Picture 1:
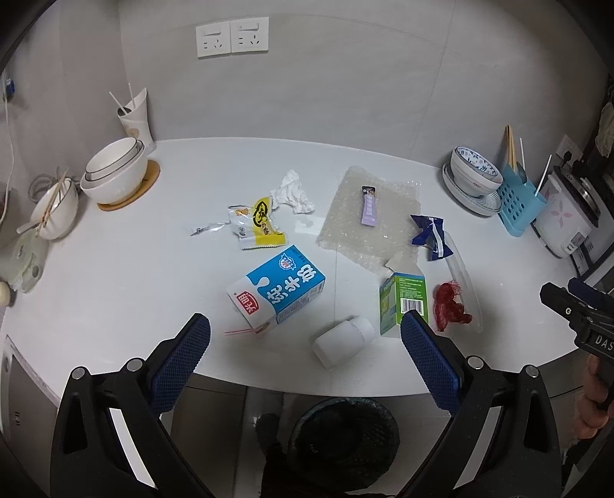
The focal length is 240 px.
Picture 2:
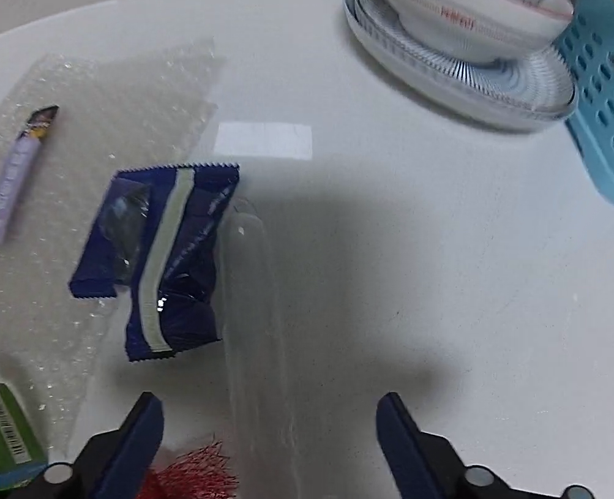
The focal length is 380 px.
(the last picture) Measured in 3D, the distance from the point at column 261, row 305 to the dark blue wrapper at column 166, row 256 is 5.2 centimetres.
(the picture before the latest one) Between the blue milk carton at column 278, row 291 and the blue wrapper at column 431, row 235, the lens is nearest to the blue milk carton.
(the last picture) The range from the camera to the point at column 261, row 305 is 17.7 centimetres.
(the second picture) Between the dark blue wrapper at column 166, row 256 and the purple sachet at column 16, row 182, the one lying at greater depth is the purple sachet.
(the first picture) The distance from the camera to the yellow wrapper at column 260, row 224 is 37.7 centimetres.
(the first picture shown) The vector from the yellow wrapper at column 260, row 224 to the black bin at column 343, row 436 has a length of 73.9 centimetres.
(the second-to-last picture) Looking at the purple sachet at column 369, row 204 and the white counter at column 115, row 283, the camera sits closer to the white counter.
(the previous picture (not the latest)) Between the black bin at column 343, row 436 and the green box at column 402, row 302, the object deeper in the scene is the black bin.
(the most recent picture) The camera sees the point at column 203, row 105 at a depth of 22.4 centimetres.
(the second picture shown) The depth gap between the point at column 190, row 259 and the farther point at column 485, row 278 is 4.1 centimetres.
